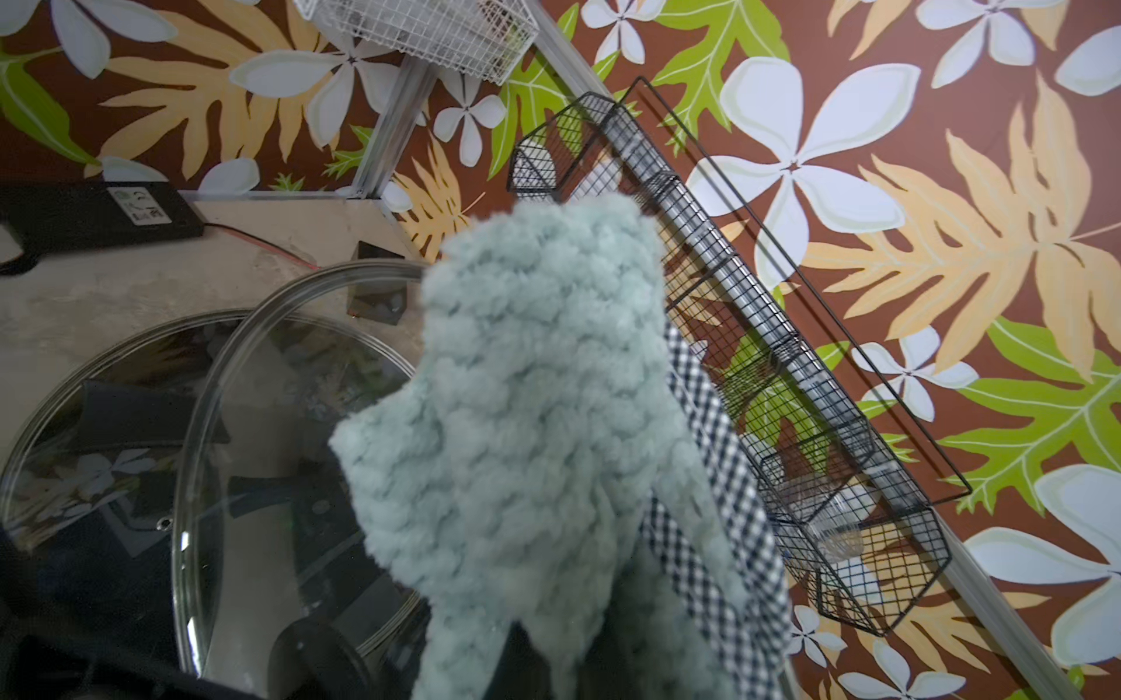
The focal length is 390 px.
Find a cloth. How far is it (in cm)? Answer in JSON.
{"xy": [504, 468], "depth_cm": 6.5}
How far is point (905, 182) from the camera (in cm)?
38.8
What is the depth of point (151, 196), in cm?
43.9
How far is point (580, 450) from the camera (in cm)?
6.9
